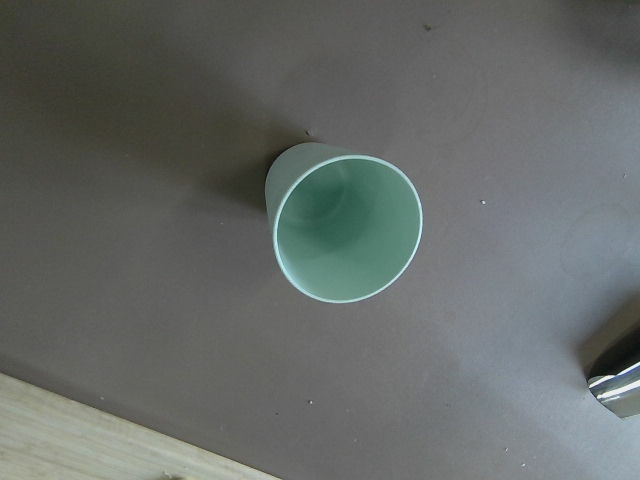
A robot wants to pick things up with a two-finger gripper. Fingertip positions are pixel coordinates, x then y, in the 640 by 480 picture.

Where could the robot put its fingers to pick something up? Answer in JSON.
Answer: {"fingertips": [[269, 266], [397, 157]]}

